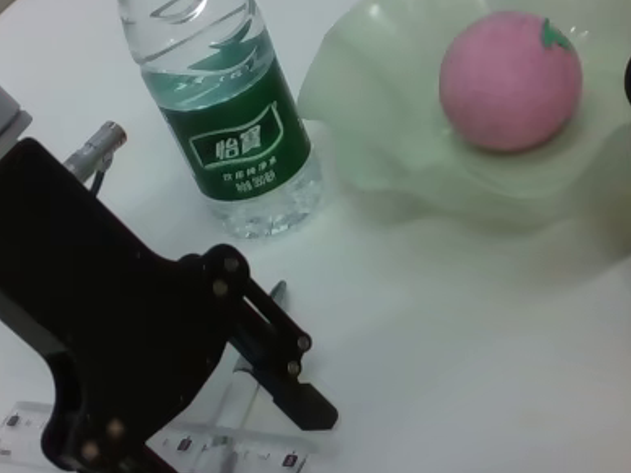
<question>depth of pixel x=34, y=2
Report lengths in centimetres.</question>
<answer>80.3 cm</answer>
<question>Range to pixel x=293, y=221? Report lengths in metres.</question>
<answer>0.471 m</answer>
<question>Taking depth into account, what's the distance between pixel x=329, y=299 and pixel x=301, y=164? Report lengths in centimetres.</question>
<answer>7.0 cm</answer>
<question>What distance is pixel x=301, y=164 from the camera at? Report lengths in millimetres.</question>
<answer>460 mm</answer>
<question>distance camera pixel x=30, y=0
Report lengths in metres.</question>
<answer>0.810 m</answer>
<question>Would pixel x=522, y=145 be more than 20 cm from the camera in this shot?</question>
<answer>Yep</answer>
